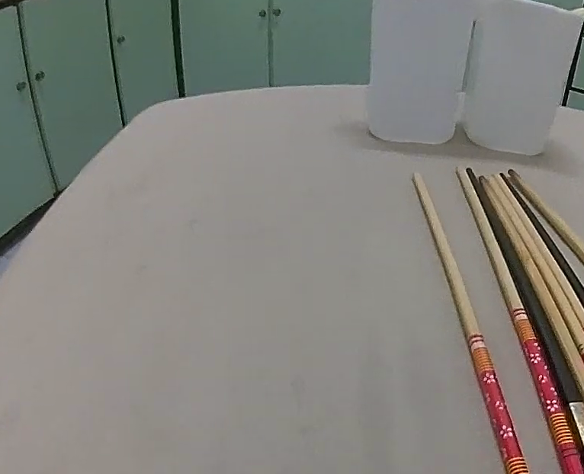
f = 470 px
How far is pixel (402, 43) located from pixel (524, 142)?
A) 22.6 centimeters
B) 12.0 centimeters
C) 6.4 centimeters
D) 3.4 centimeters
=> B
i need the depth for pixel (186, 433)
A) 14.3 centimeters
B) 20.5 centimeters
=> A
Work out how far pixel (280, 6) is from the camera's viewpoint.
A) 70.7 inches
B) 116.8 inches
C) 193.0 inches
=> A
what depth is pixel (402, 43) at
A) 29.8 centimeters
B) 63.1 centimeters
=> A
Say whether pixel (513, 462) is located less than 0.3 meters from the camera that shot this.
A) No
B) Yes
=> B
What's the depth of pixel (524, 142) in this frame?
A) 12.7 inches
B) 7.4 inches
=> A
